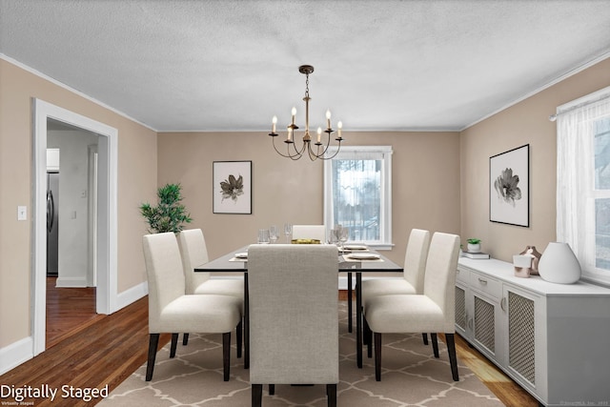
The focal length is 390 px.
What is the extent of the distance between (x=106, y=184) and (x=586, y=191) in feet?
15.0

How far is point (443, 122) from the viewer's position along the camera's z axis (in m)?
5.09

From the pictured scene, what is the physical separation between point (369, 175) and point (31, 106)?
4.02 m

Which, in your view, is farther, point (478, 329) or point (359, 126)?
point (359, 126)

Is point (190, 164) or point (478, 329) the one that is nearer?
point (478, 329)

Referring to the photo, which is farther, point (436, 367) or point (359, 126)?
point (359, 126)

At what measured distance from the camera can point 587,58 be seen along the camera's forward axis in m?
2.85

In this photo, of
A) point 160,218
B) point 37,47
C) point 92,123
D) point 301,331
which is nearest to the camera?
point 301,331

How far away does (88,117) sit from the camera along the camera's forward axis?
155 inches

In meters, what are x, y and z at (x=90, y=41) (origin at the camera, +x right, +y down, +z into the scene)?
(-1.44, -1.09, 2.59)

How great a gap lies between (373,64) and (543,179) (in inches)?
73.2

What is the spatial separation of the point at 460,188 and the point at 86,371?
4.93m

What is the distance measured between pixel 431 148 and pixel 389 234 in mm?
1393

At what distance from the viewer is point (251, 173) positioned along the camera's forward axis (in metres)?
5.62

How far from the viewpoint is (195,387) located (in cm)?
260

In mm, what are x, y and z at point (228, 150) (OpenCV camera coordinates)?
(-1119, -779, 5641)

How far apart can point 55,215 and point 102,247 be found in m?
2.84

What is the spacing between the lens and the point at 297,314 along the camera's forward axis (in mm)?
2070

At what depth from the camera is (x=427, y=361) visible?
3.05m

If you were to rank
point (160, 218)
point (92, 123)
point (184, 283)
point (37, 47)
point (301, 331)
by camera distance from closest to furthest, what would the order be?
1. point (301, 331)
2. point (37, 47)
3. point (184, 283)
4. point (92, 123)
5. point (160, 218)

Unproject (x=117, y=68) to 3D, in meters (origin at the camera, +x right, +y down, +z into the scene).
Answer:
(-1.50, -1.09, 3.10)

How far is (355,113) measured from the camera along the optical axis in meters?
4.62

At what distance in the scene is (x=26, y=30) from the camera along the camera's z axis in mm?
2434
